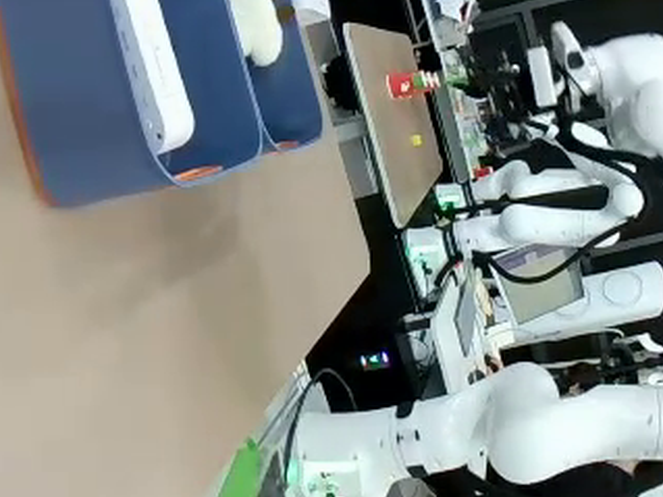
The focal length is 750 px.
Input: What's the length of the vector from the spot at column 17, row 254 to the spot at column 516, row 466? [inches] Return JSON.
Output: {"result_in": 28.6}
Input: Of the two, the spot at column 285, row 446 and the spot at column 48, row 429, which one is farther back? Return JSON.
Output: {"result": "spot at column 285, row 446"}
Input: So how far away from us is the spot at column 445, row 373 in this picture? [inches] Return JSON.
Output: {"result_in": 85.3}
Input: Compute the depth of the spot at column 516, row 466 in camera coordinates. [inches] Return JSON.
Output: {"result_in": 37.2}
